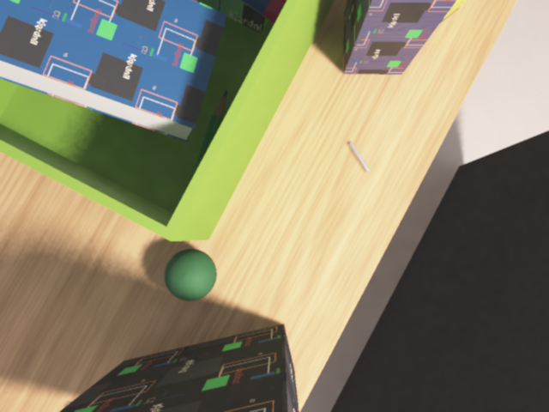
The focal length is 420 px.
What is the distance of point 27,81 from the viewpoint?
0.352 m

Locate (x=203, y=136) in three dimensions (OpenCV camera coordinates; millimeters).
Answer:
(-84, -83, 495)

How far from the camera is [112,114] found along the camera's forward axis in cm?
38.2

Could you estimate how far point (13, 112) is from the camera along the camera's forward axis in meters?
0.500

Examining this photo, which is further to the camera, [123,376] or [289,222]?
[289,222]

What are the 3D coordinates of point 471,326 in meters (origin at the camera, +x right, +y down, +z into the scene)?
(0.358, 0.219, 0.757)

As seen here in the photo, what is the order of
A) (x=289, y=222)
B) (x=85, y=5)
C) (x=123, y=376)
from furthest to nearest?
(x=289, y=222) > (x=123, y=376) > (x=85, y=5)

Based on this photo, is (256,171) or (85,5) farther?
(256,171)

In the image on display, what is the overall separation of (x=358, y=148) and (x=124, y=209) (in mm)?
286

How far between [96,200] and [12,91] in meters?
0.282

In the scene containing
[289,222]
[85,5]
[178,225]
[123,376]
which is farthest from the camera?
[289,222]

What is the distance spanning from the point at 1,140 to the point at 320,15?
33.8 centimetres

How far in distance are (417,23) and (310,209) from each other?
0.221m

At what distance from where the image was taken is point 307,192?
0.491 meters

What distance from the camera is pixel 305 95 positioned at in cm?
50.0

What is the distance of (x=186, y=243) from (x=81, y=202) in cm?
13.5

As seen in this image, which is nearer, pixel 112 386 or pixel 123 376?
pixel 112 386

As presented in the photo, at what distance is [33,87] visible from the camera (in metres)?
0.362

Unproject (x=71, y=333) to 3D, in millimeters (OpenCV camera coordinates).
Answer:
(-235, 148, 483)

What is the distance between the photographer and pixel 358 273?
48.3cm

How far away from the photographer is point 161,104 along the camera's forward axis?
0.366 meters

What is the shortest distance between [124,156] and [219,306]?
209mm

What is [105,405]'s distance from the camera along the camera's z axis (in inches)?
12.84
